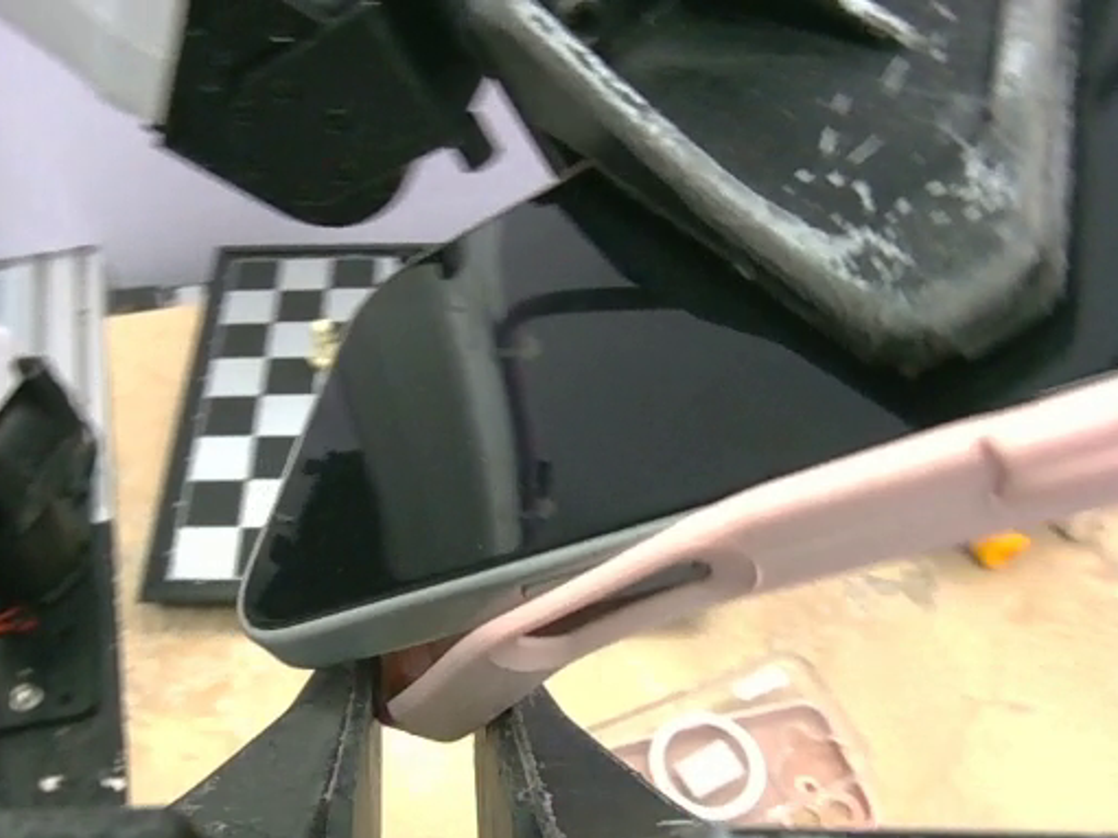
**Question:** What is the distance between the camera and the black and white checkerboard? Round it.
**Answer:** Approximately 0.62 m

